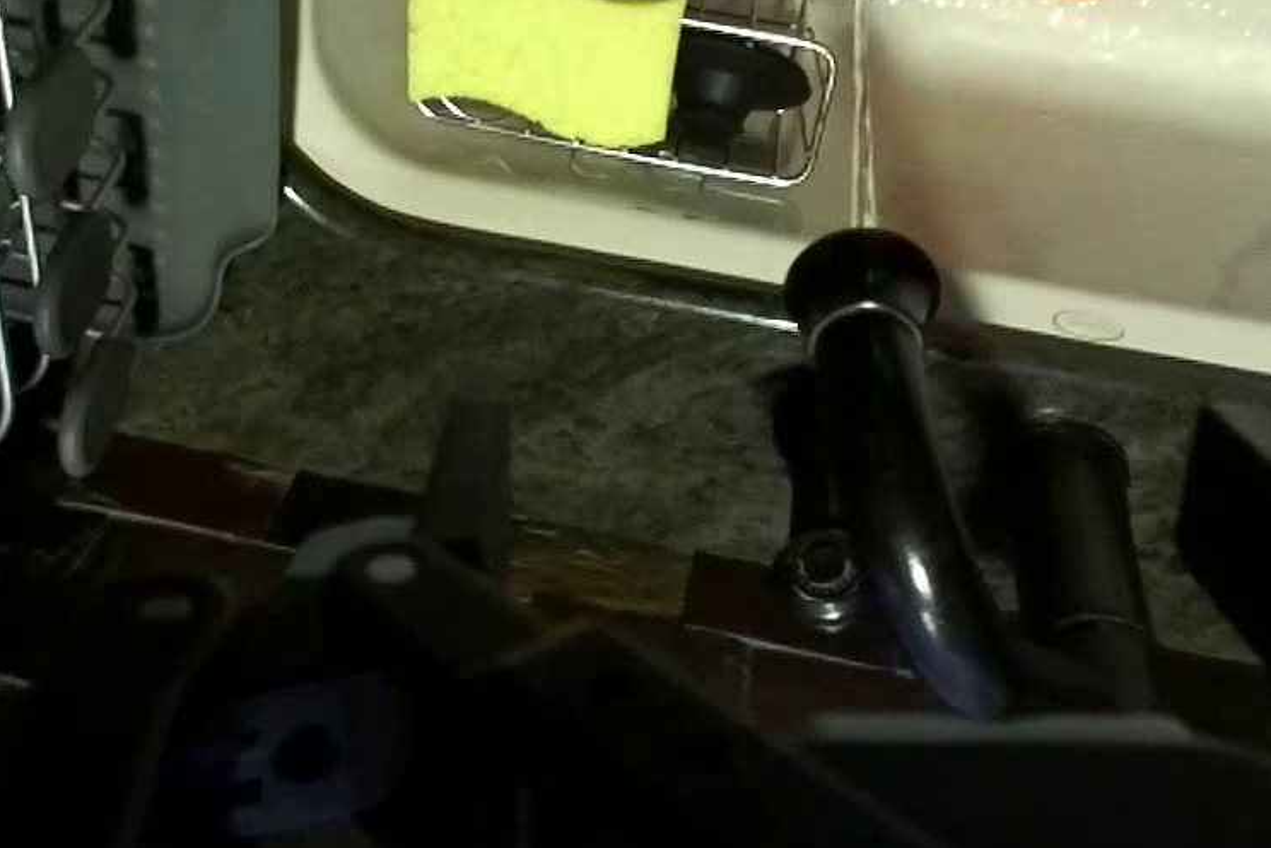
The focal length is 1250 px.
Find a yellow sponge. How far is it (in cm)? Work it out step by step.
Position in the image: (532, 41)
Endpoints: (408, 8), (672, 73)
Apparent span = √((672 - 408)² + (73 - 8)²) = 272 px
Physical span ≈ 11.3 cm
Depth = focal length · physical span / apparent span = 1250 · 11.3 / 272 = 51.9 cm
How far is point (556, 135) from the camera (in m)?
0.56
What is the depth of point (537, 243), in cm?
54.3
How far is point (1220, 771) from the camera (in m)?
0.09
